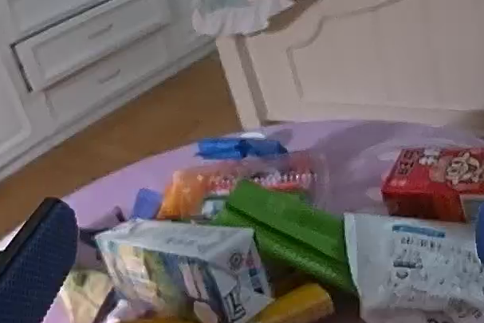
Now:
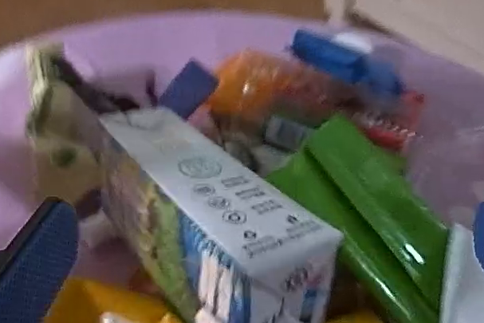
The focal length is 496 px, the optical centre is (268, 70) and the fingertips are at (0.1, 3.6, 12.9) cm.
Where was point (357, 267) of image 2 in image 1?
[289, 259]
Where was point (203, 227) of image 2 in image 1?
[174, 252]
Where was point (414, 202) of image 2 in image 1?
[313, 211]
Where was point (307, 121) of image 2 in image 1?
[228, 195]
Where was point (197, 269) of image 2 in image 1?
[181, 278]
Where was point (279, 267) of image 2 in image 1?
[222, 254]
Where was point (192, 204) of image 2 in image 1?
[165, 246]
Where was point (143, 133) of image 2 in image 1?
[125, 231]
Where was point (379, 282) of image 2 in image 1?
[306, 262]
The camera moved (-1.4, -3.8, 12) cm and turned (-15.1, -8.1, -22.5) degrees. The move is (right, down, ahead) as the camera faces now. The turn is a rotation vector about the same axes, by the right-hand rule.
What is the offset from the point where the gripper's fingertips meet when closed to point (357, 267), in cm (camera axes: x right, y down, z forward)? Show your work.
Match in image 1: (289, 259)
Lens distortion: large, but it mostly cancels out here
With the camera's turn undone = (289, 259) rotated by (15.1, 8.1, 22.5) degrees = (309, 131)
Shift in y = 131 - 267 = -136 px
Pixels from centre = 131 - 70 = 61 px
Depth = (focal length × move down - pixels from centre × move ahead) / shift = (496 × (-3.8) - 61 × 12) / (-136) = (-1884.8 - 732) / (-136) = -2616.8 / (-136) = 19.2 cm
Right of the camera ≈ 3.7 cm
Down from the camera ≈ 8.2 cm
From the fingertips = (right, down, depth) - fingertips = (3.7, 8.2, 19.2) - (0.1, 3.6, 12.9) = (3.6, 4.6, 6.3) cm
Would closing now pinch that exact spot? no
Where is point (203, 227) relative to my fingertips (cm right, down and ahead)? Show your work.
Match in image 1: (174, 252)
Lens distortion: large, but it mostly cancels out here
With the camera's turn undone = (174, 252) rotated by (15.1, 8.1, 22.5) degrees = (213, 82)
Shift in y = 82 - 227 = -145 px
Pixels from centre = 82 - 70 = 12 px
Depth = (focal length × move down - pixels from centre × move ahead) / shift = (496 × (-3.8) - 12 × 12) / (-145) = (-1884.8 - 144) / (-145) = -2028.8 / (-145) = 14.0 cm
Right of the camera ≈ -1.9 cm
Down from the camera ≈ 4.6 cm
From the fingertips = (right, down, depth) - fingertips = (-1.9, 4.6, 14.0) - (0.1, 3.6, 12.9) = (-2.0, 1.0, 1.1) cm
Would closing now pinch that exact spot? maybe
